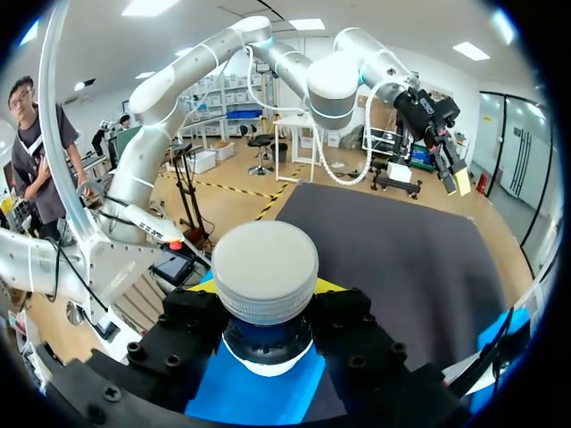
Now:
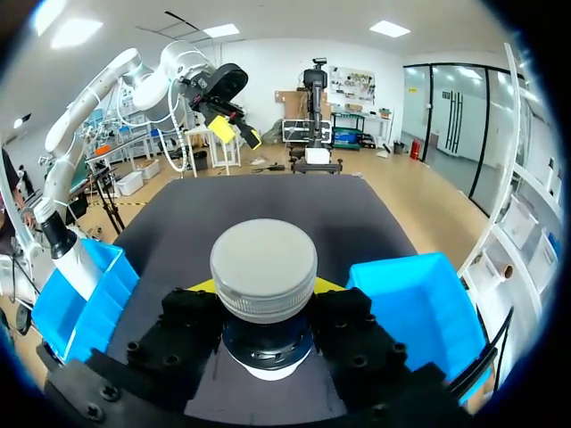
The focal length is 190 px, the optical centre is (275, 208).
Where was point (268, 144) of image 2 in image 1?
[346, 147]
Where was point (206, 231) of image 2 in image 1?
[383, 267]
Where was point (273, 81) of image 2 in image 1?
hidden
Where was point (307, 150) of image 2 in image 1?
[390, 164]
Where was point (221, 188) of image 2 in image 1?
[372, 211]
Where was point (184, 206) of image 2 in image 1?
[341, 227]
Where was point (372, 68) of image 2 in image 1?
[451, 87]
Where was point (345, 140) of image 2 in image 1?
[421, 159]
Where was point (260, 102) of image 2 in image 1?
hidden
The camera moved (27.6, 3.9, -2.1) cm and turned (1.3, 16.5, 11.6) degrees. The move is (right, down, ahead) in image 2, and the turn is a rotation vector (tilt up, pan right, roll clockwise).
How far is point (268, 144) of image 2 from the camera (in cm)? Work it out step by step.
In image 1: (346, 147)
Lens distortion: too large to triangulate
Depth by eye: about 386.6 cm
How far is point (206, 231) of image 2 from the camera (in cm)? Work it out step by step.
In image 1: (383, 267)
Lens distortion: too large to triangulate
Depth by eye: about 37.7 cm
